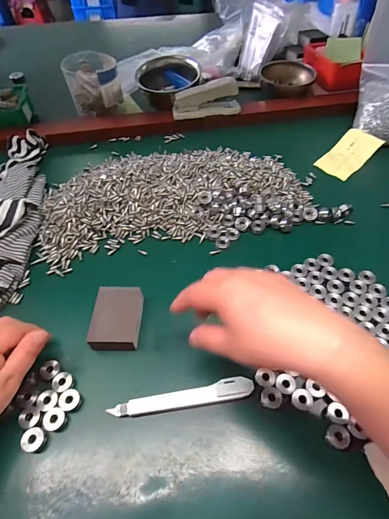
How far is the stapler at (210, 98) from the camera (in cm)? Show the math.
Edge pixels: (174, 101), (238, 94)
Actual span across the view ≈ 11.8 cm
Span in pixels = √((238 − 174)² + (101 − 94)²) = 64 px
Focal length ≈ 310 px
Distance from the camera = focal length × actual span ÷ span in pixels = 310 × 11.8 ÷ 64 = 57.2 cm
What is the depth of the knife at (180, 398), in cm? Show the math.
Edge pixels: (107, 413), (254, 384)
Actual span across the view ≈ 14.9 cm
Span in pixels = √((254 − 107)² + (413 − 384)²) = 150 px
Distance from the camera = focal length × actual span ÷ span in pixels = 310 × 14.9 ÷ 150 = 30.8 cm
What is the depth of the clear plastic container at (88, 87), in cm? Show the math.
Edge pixels: (80, 51), (103, 112)
Actual span across the view ≈ 12.9 cm
Span in pixels = √((103 − 80)² + (112 − 51)²) = 65 px
Distance from the camera = focal length × actual span ÷ span in pixels = 310 × 12.9 ÷ 65 = 61.5 cm
